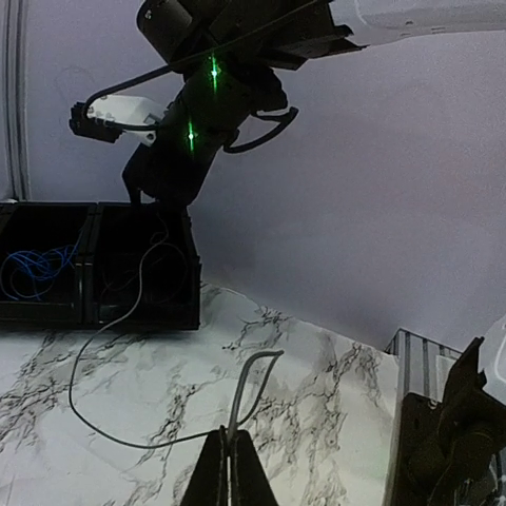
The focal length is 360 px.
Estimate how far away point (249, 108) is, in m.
0.24
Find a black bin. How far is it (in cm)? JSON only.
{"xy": [54, 306], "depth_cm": 33.3}
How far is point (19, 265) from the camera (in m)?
0.38
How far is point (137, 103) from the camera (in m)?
0.31
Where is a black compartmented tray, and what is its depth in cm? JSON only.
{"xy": [127, 231], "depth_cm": 47.4}
